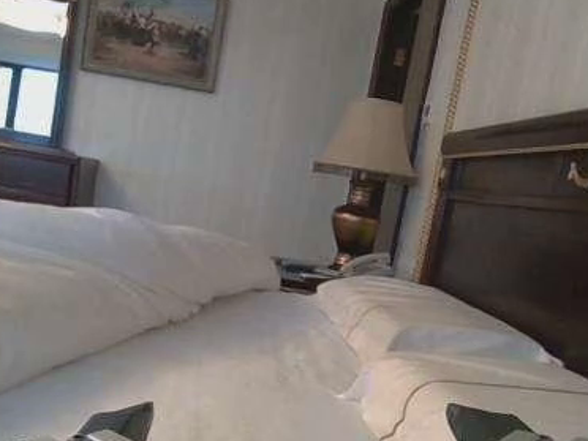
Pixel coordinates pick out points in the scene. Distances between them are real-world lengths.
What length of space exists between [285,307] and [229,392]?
807mm

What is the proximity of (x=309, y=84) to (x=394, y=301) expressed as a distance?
8.371 ft

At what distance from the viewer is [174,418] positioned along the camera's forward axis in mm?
849

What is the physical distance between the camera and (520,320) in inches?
60.64

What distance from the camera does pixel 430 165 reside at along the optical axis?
8.223 ft

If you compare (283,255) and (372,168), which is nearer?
(372,168)

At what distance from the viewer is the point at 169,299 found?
1295 mm

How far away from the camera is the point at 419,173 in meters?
2.627

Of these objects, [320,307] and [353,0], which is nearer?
[320,307]

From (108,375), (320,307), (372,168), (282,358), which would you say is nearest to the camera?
(108,375)

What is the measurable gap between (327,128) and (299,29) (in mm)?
621

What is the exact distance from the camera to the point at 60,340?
37.02 inches

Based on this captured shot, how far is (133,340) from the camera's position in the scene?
1.194 metres

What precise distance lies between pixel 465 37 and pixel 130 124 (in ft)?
7.062

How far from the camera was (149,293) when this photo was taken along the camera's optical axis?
1208 millimetres

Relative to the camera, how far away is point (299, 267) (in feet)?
8.291

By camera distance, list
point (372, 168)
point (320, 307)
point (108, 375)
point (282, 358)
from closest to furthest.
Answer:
point (108, 375), point (282, 358), point (320, 307), point (372, 168)

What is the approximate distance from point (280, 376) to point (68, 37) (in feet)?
10.440

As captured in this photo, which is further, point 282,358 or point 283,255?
point 283,255

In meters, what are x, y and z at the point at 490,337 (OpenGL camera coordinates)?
(0.424, -0.253, -1.333)

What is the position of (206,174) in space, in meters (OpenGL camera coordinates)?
(-0.545, 0.280, -3.875)

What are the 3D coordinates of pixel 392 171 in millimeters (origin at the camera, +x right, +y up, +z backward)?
(393, 192, -2516)

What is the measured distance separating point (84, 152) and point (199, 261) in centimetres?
265.2
